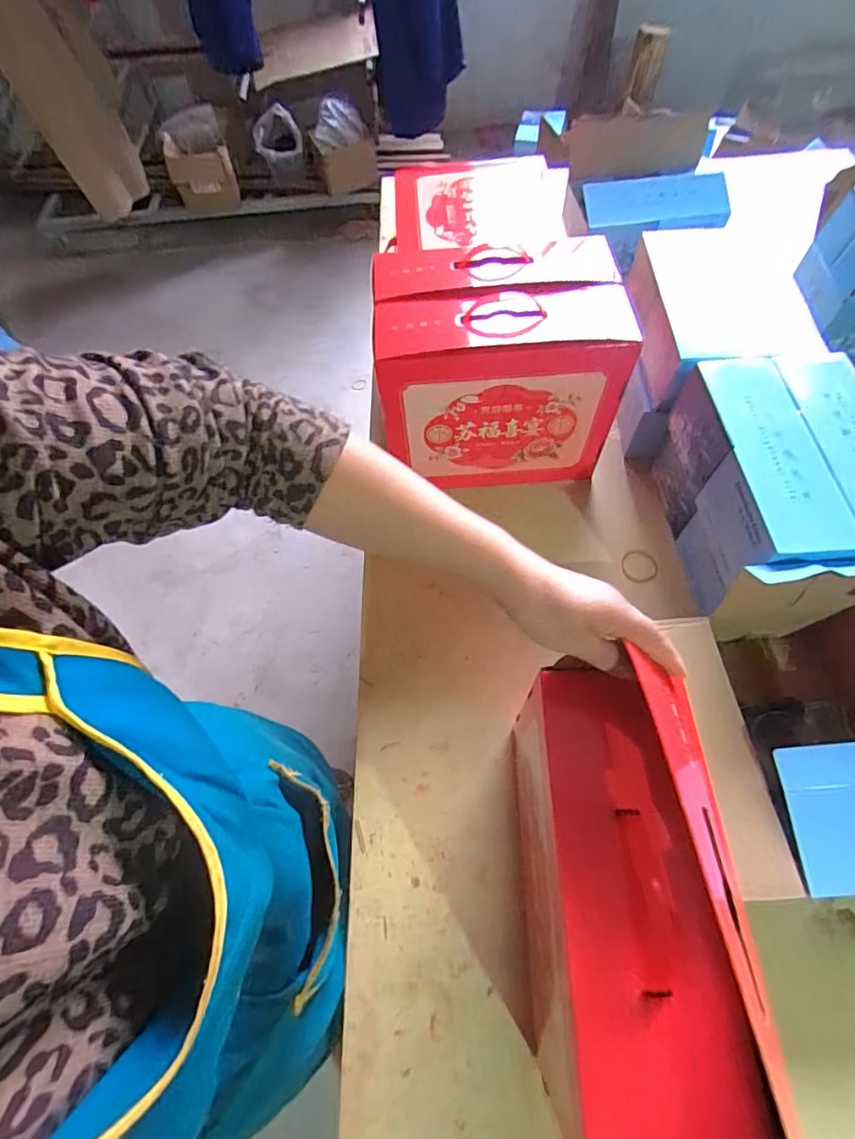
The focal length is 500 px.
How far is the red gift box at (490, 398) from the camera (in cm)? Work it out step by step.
Edges: (373, 357), (639, 357)
True span ≈ 39.7 cm
Apparent span = 639 − 373 = 266 px
Depth = focal length × true span ÷ apparent span = 500 × 39.7 ÷ 266 = 74.6 cm
